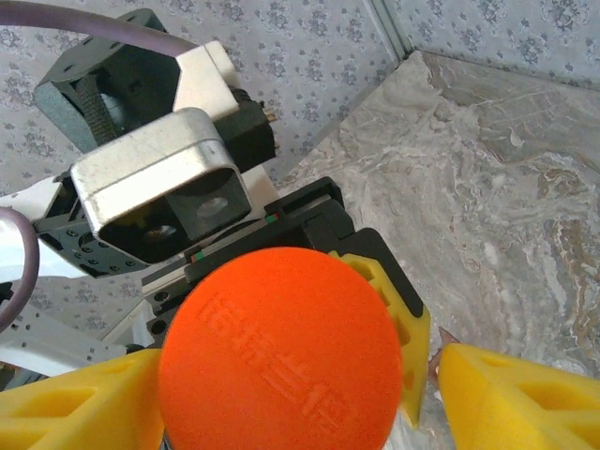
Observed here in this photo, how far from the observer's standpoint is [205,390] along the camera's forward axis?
0.225ft

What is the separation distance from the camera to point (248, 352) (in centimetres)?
7.1

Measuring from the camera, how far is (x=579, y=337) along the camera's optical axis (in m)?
0.356

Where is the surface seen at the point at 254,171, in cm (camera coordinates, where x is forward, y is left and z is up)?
(15.7, 2.0, 2.3)

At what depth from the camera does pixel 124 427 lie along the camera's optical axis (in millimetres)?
71

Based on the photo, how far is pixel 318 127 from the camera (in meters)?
0.836

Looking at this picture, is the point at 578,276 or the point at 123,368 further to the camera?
the point at 578,276

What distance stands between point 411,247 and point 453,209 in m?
0.078

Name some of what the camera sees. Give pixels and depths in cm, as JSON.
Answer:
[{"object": "cap", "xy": [282, 367], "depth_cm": 6.9}]

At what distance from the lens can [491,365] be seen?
3.10 inches

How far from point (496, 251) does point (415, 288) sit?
10.8 centimetres

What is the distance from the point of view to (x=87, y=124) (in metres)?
0.157

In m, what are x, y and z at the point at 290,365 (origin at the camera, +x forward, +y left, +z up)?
(0.069, 0.002, -0.027)

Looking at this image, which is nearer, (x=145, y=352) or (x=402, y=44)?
(x=145, y=352)

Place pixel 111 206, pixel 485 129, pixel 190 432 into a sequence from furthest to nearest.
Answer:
1. pixel 485 129
2. pixel 111 206
3. pixel 190 432

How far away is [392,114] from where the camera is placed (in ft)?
2.273

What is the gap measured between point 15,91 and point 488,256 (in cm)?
73.6

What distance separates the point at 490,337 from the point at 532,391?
37.9 cm
